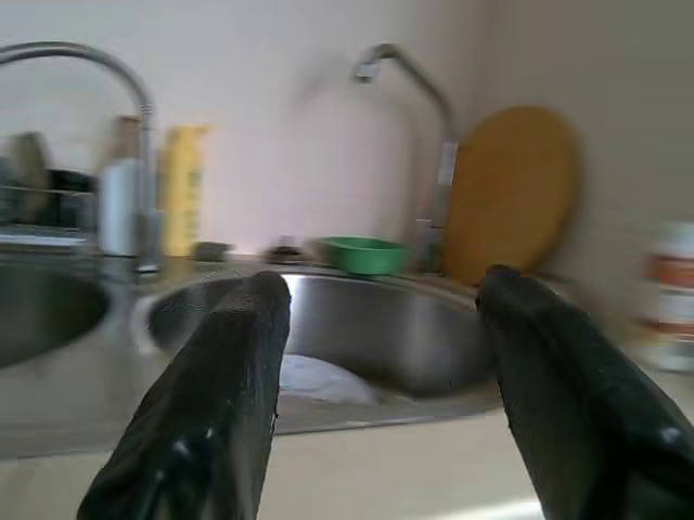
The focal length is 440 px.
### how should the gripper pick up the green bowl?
pinch it gently by the rim

### With the spot at 320,381 as zero, what's the depth of the point at 460,29?
approx. 21.7 cm

### depth of the point at 505,321
approx. 8.5 cm

### I need to know which is nearer the camera, the point at 149,209 or the point at 182,249.
the point at 149,209

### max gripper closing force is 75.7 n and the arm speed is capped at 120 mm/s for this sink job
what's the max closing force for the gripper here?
the max closing force is 75.7 n.

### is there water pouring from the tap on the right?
no, it's not running

### Okay, the point at 453,159 versus the point at 67,186: which one's closer to the camera?
the point at 67,186

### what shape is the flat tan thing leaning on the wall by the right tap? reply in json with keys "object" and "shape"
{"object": "flat tan board", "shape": "round"}

